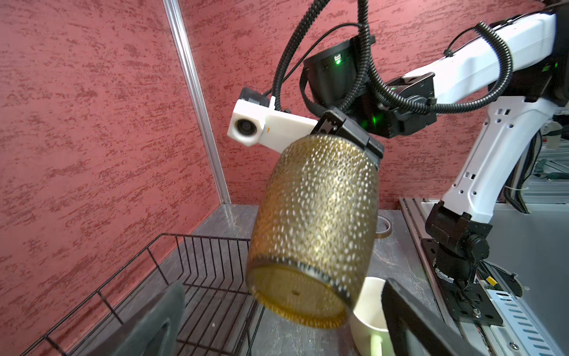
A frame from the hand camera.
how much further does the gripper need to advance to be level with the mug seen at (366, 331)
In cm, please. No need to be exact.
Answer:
9 cm in the pointing direction.
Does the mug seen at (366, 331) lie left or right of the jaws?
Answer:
I'm going with right.
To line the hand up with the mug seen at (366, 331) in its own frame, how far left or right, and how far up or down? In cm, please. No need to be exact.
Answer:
The gripper should go 12 cm to the right and 22 cm down.
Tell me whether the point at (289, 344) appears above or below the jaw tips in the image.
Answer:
The point at (289, 344) appears below the jaw tips in the image.
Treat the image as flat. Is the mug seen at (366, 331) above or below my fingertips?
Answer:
The mug seen at (366, 331) appears below the fingertips in the image.
